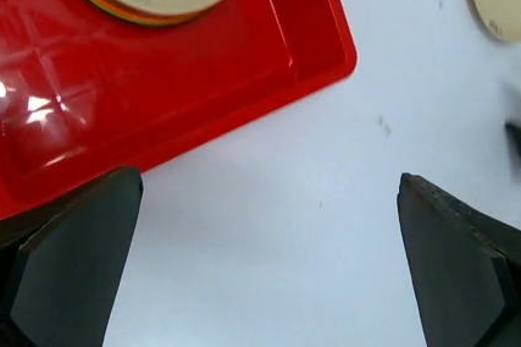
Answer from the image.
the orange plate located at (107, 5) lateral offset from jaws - 0.124 metres left
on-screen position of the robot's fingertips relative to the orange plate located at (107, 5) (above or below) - below
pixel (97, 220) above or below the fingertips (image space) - below
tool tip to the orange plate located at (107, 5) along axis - 0.202 metres
